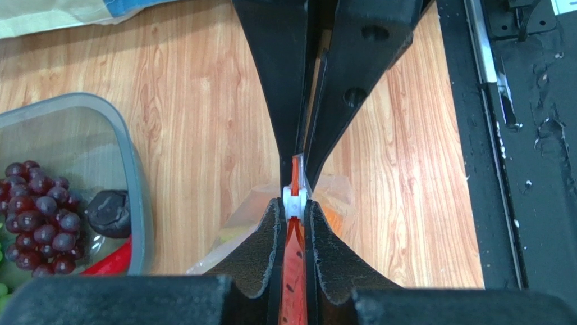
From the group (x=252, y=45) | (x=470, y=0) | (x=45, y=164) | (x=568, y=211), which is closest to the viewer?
(x=252, y=45)

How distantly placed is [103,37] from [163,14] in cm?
9.2

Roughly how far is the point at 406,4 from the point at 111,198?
1.238ft

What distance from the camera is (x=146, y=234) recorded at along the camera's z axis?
35.9 cm

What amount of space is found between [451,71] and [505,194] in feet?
0.494

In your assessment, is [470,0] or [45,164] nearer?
[470,0]

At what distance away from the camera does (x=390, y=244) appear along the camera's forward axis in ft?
1.241

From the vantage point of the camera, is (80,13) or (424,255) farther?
(80,13)

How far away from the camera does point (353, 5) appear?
0.098m

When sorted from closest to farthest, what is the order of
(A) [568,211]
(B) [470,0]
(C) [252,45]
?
(C) [252,45], (A) [568,211], (B) [470,0]

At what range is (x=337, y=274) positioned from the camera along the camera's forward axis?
0.080 meters

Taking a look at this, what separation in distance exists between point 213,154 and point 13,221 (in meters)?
0.213

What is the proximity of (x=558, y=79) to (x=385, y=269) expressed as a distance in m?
0.279

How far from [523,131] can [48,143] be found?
578 mm

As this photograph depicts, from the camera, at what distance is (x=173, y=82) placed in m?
0.477

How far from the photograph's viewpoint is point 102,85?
0.496 meters

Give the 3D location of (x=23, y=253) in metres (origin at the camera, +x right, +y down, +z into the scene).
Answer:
(-0.272, 0.093, 0.378)

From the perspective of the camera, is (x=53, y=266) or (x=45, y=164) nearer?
(x=53, y=266)

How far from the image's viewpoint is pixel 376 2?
0.097 meters

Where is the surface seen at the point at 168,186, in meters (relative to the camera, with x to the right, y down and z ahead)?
(-0.144, 0.029, 0.441)

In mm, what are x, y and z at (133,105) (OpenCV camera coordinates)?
(-201, -74, 479)

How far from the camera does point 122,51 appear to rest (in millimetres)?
505

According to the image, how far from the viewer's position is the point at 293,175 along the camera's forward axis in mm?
151
